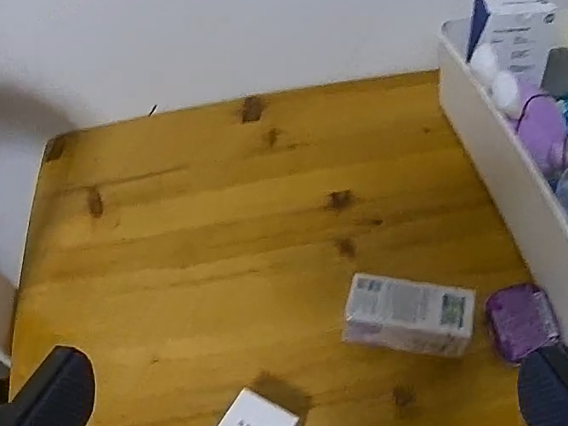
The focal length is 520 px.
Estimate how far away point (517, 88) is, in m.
0.366
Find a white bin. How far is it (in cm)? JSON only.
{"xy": [519, 163], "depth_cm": 35.1}
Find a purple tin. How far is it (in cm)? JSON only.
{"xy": [519, 322], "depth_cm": 33.0}
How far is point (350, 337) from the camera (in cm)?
34.4
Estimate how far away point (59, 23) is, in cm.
42.9
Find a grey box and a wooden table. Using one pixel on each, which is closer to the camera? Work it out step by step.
Grey box: at (407, 314), depth: about 32.4 cm
Wooden table: at (172, 231), depth: about 42.7 cm
Depths: 32.4 < 42.7
Answer: grey box
